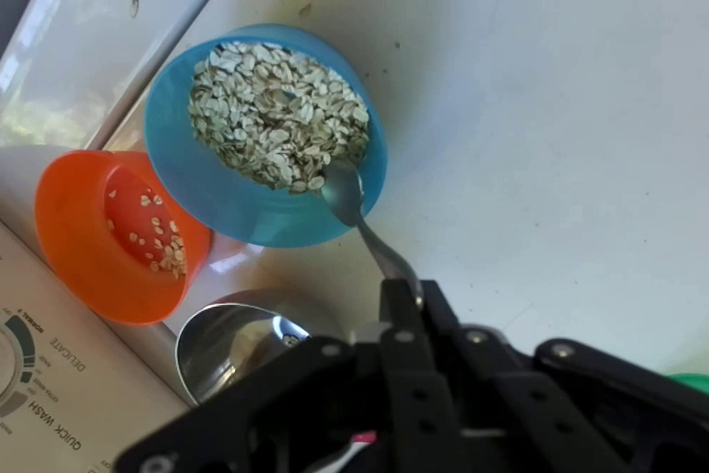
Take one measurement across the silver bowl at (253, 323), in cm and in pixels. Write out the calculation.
Physical size ~ 10.0 cm
Edges: (177, 366), (316, 301)
Size in the image = sqrt((316 - 177)**2 + (366 - 301)**2) = 153 px
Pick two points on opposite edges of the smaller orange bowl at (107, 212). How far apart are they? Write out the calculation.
Physical size ~ 11.9 cm
Edges: (55, 160), (177, 305)
Size in the image = sqrt((177 - 55)**2 + (305 - 160)**2) = 189 px
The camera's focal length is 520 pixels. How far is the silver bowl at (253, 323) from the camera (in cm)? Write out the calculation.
Depth = focal length * physical size / size in the image = 520 * 10.0 / 153 = 34.0 cm
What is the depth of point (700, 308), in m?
0.27
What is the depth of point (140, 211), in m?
0.37
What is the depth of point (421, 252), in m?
0.31
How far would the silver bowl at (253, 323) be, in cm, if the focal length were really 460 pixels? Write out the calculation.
Depth = focal length * physical size / size in the image = 460 * 10.0 / 153 = 30.1 cm
